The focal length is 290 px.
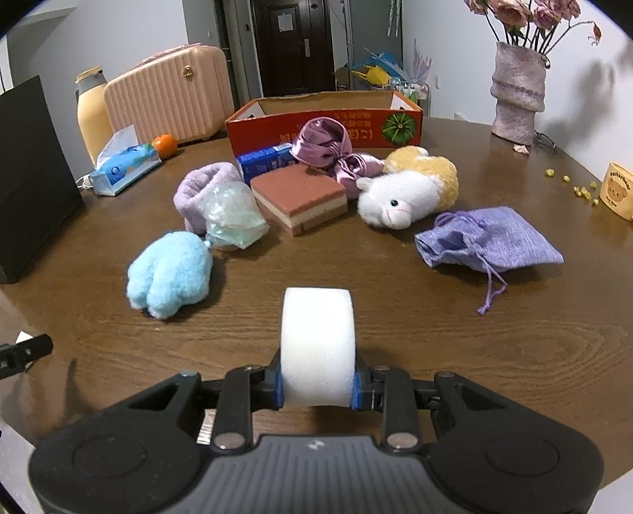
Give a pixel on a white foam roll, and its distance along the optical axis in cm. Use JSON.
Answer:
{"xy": [316, 343], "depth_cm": 11.2}

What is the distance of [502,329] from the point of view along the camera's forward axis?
195mm

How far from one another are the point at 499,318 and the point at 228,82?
74.9 centimetres

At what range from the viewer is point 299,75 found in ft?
12.843

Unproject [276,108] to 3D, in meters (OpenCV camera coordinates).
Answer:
(-0.097, -0.421, 0.606)

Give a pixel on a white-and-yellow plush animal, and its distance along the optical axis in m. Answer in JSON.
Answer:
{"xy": [407, 189], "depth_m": 0.263}

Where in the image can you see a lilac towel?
(206,186)

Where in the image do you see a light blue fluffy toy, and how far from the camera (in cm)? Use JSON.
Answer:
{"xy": [170, 285], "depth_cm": 21.9}

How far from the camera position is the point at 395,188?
10.42 inches

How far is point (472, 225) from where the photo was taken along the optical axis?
23.0 cm

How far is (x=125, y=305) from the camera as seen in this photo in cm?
24.8

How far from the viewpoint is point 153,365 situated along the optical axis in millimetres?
199

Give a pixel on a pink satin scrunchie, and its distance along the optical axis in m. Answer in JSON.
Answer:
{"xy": [328, 147], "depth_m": 0.314}

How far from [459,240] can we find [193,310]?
0.229 meters

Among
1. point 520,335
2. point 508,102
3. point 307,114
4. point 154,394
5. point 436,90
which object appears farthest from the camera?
point 436,90

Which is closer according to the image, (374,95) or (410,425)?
(410,425)

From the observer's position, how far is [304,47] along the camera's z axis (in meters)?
3.536

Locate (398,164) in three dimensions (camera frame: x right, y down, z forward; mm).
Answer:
(93, -138, 307)

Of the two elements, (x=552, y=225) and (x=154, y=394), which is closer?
(x=154, y=394)

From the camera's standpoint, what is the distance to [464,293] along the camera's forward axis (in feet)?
0.735

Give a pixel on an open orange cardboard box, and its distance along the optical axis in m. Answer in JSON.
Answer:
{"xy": [270, 130], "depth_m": 0.442}

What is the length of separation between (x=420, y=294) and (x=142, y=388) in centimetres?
23.1

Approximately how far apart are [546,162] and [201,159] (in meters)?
0.718
